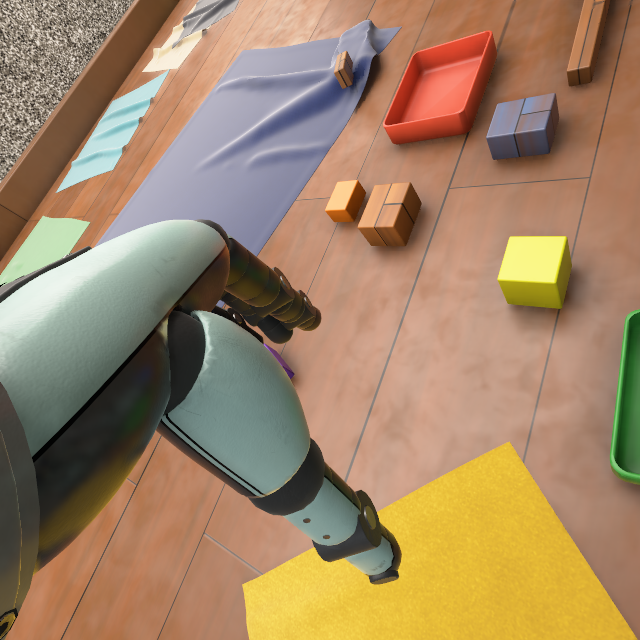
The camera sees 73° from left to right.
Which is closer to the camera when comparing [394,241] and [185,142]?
[394,241]

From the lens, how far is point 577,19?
50.9cm

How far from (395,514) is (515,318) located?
0.654ft

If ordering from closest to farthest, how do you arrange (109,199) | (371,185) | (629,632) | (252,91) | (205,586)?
(629,632)
(205,586)
(371,185)
(252,91)
(109,199)

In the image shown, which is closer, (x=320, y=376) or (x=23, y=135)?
(x=320, y=376)

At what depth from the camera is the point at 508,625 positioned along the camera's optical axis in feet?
0.943

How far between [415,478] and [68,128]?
5.257ft

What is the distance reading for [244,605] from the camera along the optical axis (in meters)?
0.393

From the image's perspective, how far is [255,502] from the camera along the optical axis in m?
0.110

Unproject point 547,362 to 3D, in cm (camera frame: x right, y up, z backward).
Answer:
(18.6, -3.5, -35.1)

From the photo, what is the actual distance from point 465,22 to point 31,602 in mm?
984

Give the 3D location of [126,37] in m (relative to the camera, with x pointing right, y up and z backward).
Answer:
(-0.693, 1.011, -1.535)

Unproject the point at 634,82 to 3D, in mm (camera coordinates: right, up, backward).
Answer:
(314, 237, -429)

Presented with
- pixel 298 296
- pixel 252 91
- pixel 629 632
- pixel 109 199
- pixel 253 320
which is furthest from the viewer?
pixel 109 199

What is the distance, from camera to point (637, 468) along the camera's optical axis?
0.944 ft

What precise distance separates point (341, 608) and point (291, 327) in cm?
27.3

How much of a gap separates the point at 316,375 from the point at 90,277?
40.1cm

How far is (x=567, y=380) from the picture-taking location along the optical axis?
33.7cm

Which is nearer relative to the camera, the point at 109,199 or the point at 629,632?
the point at 629,632

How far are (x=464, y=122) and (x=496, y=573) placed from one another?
460 mm

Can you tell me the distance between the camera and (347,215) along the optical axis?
54.4cm

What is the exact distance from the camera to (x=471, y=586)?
308 millimetres

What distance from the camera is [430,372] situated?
40.2cm
